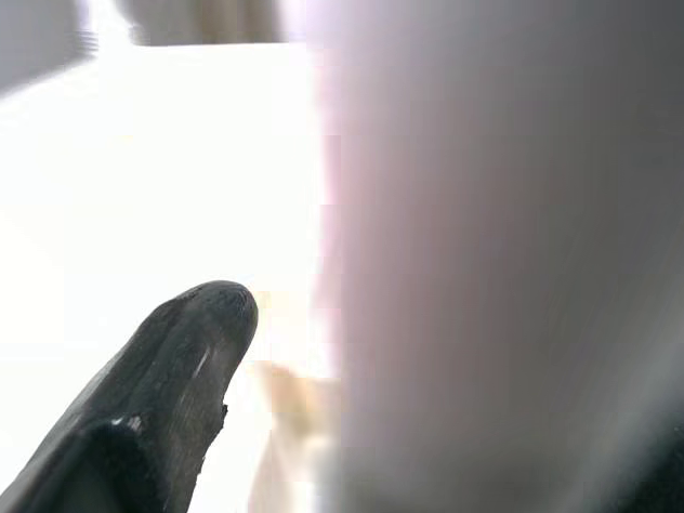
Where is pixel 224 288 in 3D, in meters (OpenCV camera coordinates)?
(-0.026, 0.007, 0.096)

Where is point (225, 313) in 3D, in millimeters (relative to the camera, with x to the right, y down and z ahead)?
(-26, 13, 98)

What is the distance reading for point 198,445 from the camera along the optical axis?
76 millimetres

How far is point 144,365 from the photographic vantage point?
6.2cm

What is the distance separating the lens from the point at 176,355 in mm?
65

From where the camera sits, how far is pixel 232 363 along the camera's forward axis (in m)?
0.09

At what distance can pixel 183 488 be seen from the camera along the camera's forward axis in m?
0.07

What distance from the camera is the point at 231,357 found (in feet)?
0.29

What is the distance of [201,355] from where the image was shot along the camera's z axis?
2.75 inches

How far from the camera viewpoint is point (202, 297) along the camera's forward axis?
101mm

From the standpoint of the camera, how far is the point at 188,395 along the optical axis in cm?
7.0

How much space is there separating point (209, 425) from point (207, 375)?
0.47 inches

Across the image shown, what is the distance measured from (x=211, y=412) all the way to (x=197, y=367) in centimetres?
1.5

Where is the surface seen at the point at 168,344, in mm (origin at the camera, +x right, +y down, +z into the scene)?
(-27, 13, 67)
